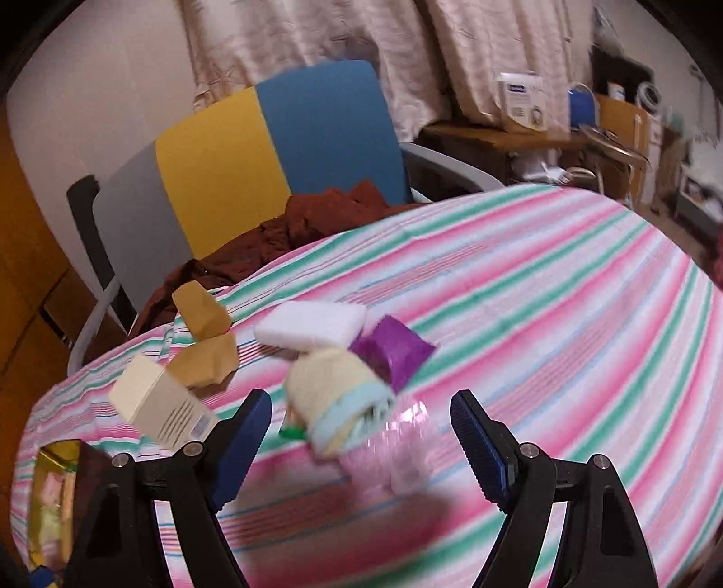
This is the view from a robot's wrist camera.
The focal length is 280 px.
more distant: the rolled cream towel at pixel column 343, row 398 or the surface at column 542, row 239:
The surface at column 542, row 239.
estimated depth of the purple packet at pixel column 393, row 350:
8.3 inches.
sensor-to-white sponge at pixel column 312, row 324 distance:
9.2 inches.
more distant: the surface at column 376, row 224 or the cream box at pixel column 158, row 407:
The surface at column 376, row 224.
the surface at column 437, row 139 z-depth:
32.8 inches.
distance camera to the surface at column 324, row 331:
8.8 inches.
